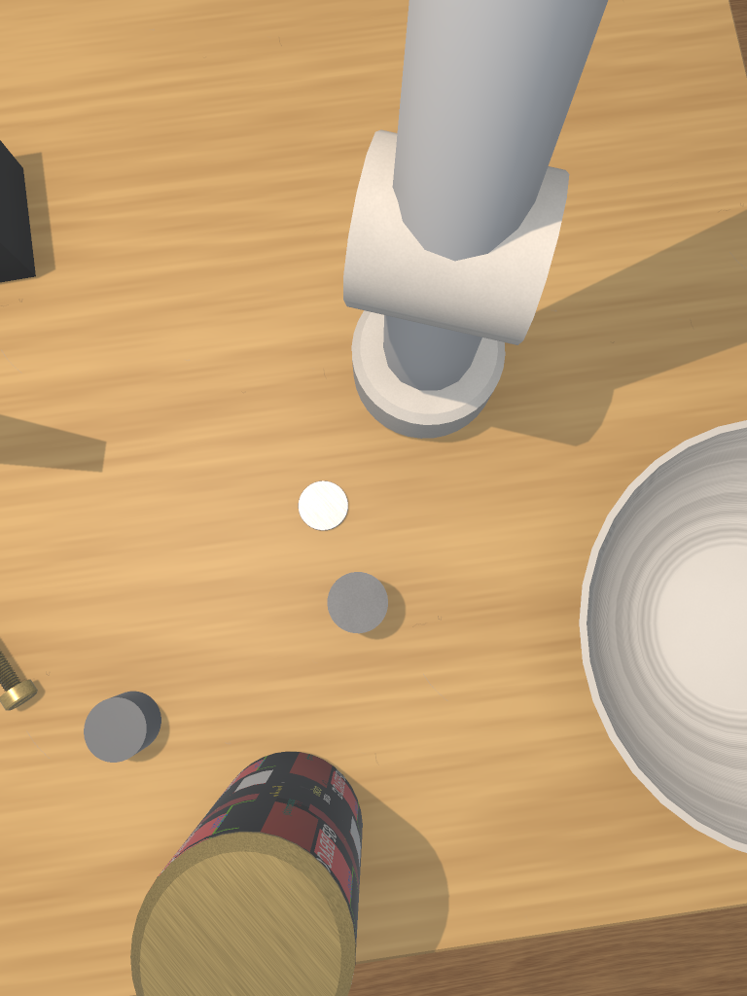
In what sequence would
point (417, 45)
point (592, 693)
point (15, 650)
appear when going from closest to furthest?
point (417, 45)
point (592, 693)
point (15, 650)

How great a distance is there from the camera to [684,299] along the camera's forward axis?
1.178 ft

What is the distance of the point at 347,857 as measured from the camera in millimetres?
241

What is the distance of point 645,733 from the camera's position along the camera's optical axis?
305 mm

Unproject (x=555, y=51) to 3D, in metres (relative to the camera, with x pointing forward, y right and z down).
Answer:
(0.142, 0.037, -0.090)

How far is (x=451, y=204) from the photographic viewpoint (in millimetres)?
182

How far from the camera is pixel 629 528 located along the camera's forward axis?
1.031 feet

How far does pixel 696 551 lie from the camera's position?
13.26 inches

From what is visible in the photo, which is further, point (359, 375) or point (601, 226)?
point (601, 226)

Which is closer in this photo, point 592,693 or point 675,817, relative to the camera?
point 592,693

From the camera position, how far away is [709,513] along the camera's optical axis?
0.333 meters

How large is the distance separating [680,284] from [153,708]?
1.088ft

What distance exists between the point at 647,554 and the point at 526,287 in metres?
0.175

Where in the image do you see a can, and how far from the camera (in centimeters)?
(259, 890), 20.6 centimeters

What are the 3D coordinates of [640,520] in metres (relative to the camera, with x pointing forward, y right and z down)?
(0.318, 0.120, 0.010)

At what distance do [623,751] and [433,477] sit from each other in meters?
0.147

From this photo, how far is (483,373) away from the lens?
1.042ft
